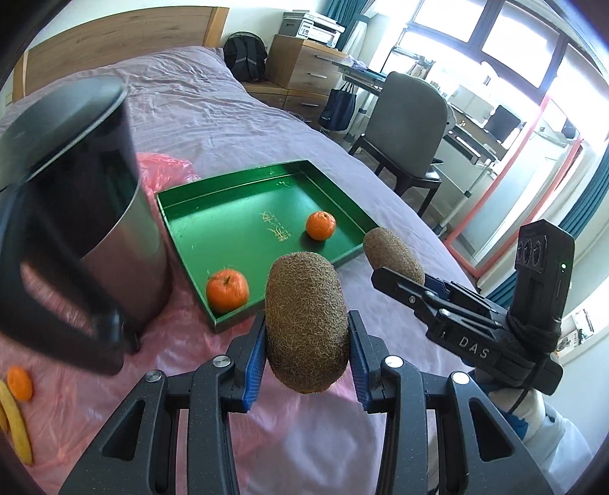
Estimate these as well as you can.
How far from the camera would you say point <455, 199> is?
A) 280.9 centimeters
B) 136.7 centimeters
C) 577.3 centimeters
B
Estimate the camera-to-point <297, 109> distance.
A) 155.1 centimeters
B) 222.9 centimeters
A
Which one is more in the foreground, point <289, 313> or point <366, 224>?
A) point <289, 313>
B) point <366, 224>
A
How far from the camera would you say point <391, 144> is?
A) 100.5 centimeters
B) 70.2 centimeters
A
